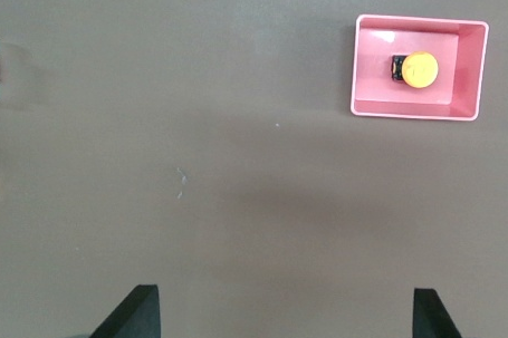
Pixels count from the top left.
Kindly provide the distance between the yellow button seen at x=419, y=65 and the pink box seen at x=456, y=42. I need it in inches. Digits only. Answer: 4.1
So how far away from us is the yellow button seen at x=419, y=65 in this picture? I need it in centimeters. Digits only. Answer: 46.1
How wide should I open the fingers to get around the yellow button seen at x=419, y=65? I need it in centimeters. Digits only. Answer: 3.8
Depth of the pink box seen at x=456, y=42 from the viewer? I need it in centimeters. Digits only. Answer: 53.3
